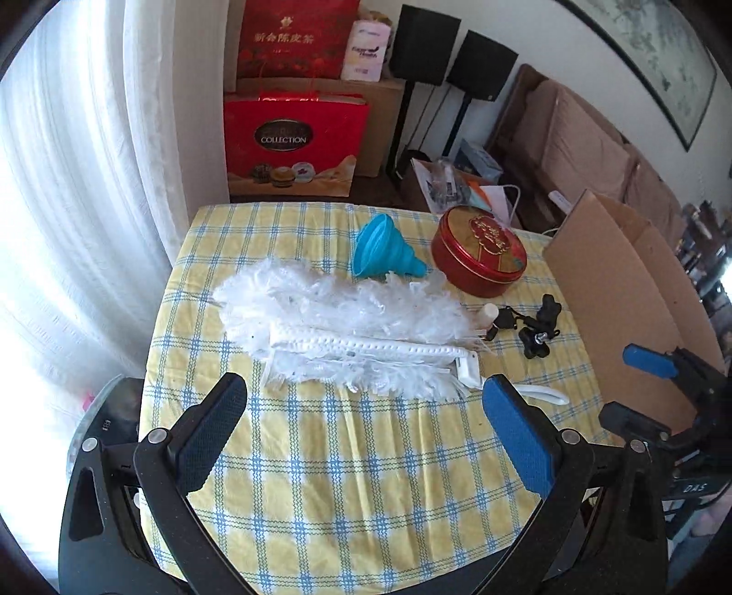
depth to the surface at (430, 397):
21.2 centimeters
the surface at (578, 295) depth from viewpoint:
31.2 centimeters
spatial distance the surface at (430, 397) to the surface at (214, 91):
48.2 centimeters
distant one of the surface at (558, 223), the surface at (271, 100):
the surface at (558, 223)
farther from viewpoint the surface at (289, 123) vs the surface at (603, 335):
the surface at (289, 123)
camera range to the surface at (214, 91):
29.5 centimeters
